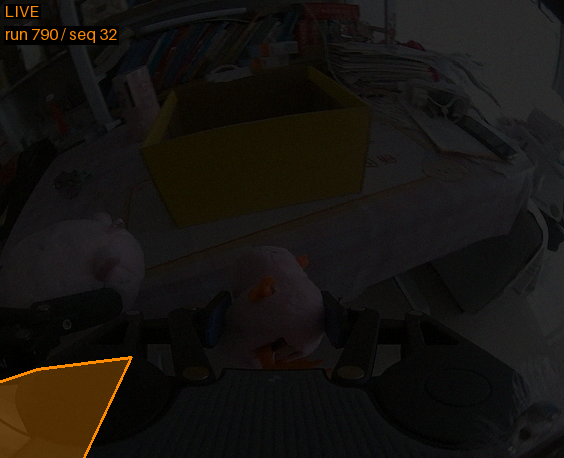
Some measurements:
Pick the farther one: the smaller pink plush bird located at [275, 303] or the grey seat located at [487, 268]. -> The grey seat
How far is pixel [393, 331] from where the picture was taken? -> 3.3in
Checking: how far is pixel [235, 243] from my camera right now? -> 11.5in
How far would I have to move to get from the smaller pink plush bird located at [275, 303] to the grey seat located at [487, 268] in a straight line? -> 40.5in
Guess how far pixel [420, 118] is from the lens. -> 17.9in
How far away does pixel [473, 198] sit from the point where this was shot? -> 13.0in
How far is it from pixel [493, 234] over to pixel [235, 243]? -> 22.8in
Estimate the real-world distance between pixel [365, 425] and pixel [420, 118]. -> 22.9in
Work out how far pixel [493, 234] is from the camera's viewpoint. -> 17.9in
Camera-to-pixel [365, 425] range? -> 1.5in
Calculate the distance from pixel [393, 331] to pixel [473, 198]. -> 15.1in
